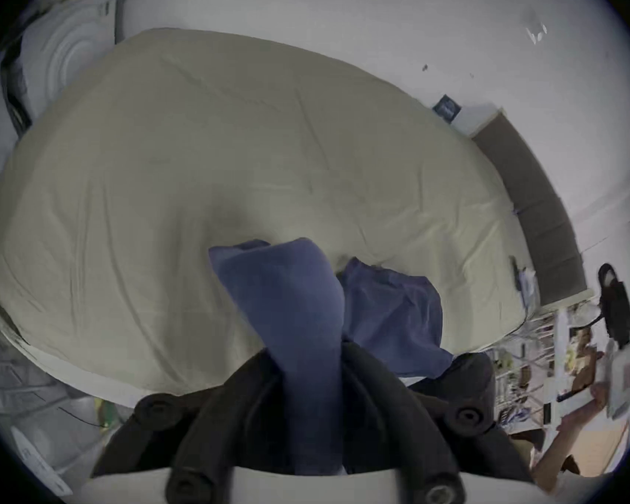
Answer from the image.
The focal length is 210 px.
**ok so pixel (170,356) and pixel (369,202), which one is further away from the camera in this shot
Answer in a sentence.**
Pixel (369,202) is further.

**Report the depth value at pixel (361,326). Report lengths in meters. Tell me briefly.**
Close to 0.239 metres.

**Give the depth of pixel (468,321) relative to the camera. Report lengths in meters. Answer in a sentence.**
Its depth is about 0.374 metres.

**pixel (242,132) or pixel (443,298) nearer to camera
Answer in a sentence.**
Pixel (242,132) is closest.

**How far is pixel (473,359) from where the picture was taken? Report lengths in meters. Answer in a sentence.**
It's 0.344 metres away.

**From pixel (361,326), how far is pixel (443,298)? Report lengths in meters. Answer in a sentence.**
The distance is about 0.232 metres.

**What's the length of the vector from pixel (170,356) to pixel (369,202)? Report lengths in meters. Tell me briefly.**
Just about 0.374 metres.

